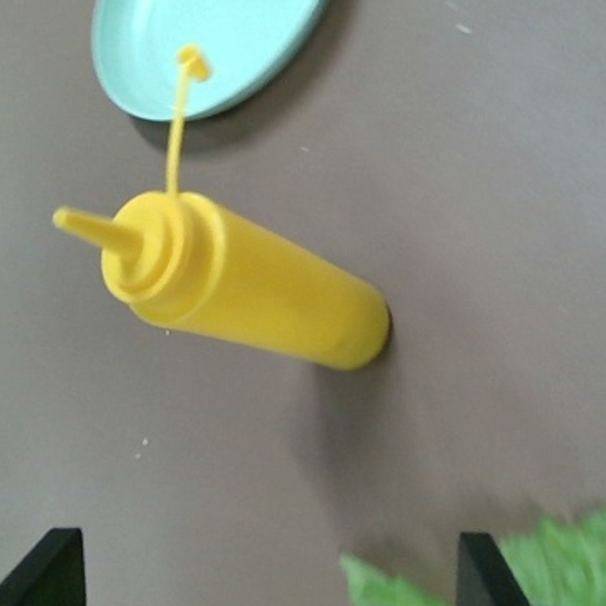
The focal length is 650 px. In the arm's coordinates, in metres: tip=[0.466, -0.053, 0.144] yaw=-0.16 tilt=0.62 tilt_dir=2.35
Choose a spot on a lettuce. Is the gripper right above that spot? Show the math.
Lettuce: at (581, 603)
Where the gripper would land: (456, 510)
Gap right in the image ≈ 0.050 m
Gap up in the image ≈ -0.033 m
Image right, in the arm's axes = (cos(yaw), sin(yaw)) = (cos(-0.16), sin(-0.16)) = (0.987, -0.159)
Image up, in the arm's axes = (-sin(yaw), cos(yaw)) = (0.159, 0.987)
Move = gap right × image right + gap up × image up = 0.050 × (0.987, -0.159) + (-0.033) × (0.159, 0.987) = (0.044, -0.041) m
Goal = tip + move = (0.466, -0.053) + (0.044, -0.041) = (0.510, -0.094) m
Length of the move = √(0.044² + (-0.041)²) = 0.060 m
Lined up (within 0.02 m)? 0.060 ≥ 0.02, so no
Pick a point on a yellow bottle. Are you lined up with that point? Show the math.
Yellow bottle: at (241, 281)
Where the gripper would land: (456, 510)
Gap right in the image ≈ -0.031 m
Gap up in the image ≈ 0.082 m
Image right, in the arm's axes = (cos(yaw), sin(yaw)) = (cos(-0.16), sin(-0.16)) = (0.987, -0.159)
Image up, in the arm's axes = (-sin(yaw), cos(yaw)) = (0.159, 0.987)
Move = gap right × image right + gap up × image up = -0.031 × (0.987, -0.159) + 0.082 × (0.159, 0.987) = (-0.018, 0.086) m
Goal = tip + move = (0.466, -0.053) + (-0.018, 0.086) = (0.448, 0.033) m
Length of the move = √((-0.018)² + 0.086²) = 0.088 m
Lined up (within 0.02 m)? 0.088 ≥ 0.02, so no
